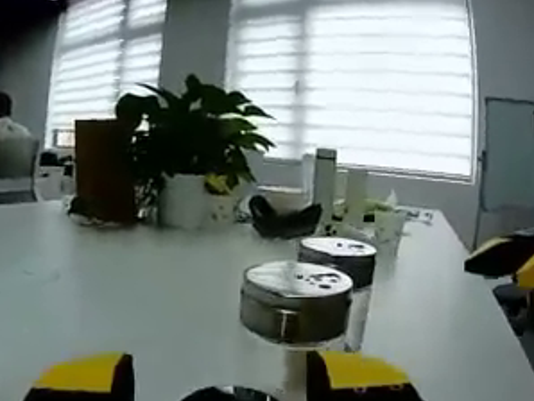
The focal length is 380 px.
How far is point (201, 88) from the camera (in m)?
0.879
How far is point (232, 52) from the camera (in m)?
2.678
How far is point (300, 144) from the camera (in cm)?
244.4
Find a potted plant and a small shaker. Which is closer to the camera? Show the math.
Potted plant: at (194, 135), depth ≈ 86.4 cm
Small shaker: at (352, 256), depth ≈ 21.9 cm
Depths: 21.9 < 86.4
Answer: small shaker
